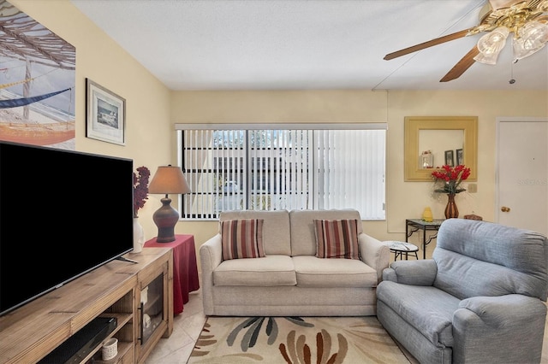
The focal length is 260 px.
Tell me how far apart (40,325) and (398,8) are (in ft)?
8.89

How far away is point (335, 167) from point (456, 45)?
183cm

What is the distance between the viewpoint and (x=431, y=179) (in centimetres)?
358

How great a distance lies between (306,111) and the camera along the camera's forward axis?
362 centimetres

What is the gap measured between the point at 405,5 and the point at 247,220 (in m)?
2.33

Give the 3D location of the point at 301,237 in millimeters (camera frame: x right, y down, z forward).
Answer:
(315, 634, 2947)

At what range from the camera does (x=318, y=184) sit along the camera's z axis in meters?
3.65

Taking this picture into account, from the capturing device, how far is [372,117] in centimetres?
360

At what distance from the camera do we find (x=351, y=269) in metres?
2.41

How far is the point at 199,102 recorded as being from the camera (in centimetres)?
364

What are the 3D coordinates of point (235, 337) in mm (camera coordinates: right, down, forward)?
(-317, 1272, 2123)

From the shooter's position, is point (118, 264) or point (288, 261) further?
point (288, 261)

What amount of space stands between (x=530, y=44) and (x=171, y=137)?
3641 millimetres

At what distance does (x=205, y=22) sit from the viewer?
80.7 inches

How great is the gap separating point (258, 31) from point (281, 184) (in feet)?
6.53

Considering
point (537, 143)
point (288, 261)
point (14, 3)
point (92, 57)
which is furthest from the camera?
point (537, 143)

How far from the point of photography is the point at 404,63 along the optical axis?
9.09 ft

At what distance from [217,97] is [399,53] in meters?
2.50

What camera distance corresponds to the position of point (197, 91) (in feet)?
11.9

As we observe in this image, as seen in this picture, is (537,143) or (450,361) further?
(537,143)

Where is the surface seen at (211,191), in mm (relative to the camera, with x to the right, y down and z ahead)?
(-891, 139, 3691)

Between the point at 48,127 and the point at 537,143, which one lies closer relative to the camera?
the point at 48,127

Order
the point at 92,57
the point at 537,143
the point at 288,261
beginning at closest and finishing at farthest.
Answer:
1. the point at 92,57
2. the point at 288,261
3. the point at 537,143
